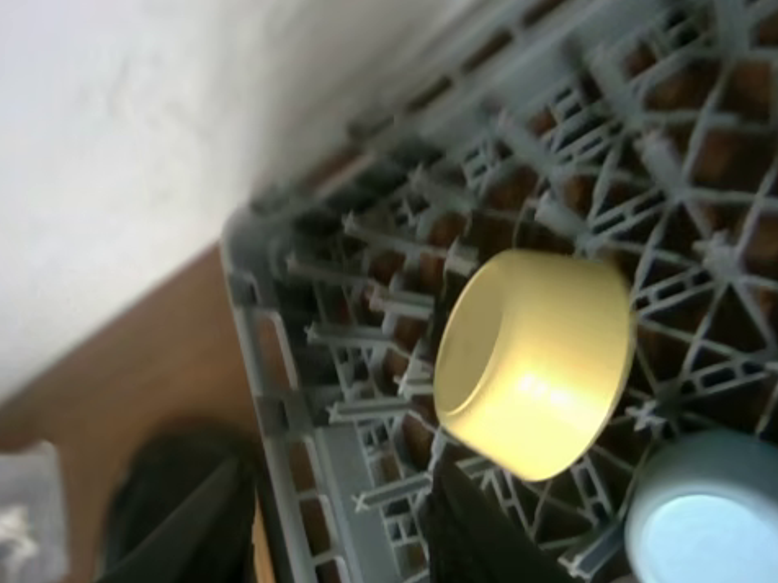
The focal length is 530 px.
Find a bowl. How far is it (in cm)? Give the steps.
Location: (536, 358)
Edges: (488, 458), (579, 259)
Span in the image = √((579 − 488)² + (458 − 259)²) = 219 px
Real span ≈ 10.6 cm
Depth = focal length × real span ÷ span in the image = 530 × 10.6 ÷ 219 = 25.7 cm
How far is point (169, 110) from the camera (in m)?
0.382
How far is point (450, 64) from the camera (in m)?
0.308
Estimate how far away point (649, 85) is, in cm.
30.3
